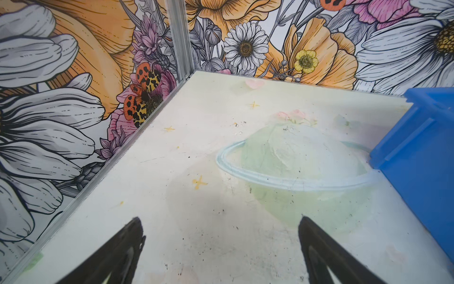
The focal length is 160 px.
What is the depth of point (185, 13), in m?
0.442
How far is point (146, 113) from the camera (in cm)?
41.5
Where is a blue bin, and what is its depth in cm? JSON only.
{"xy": [402, 163], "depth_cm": 21.6}
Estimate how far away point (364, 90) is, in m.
0.431
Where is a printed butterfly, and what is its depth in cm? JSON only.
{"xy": [139, 107], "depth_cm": 38.9}
